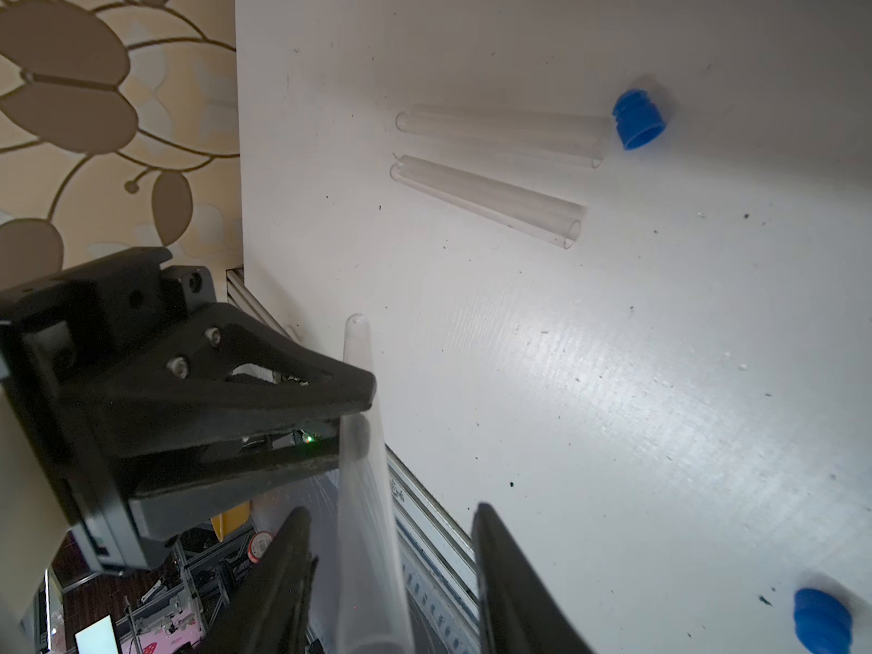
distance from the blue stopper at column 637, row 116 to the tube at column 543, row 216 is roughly 5.9 centimeters
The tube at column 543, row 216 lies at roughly 20.7 centimeters from the camera.
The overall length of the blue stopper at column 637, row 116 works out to 2.3 centimeters.
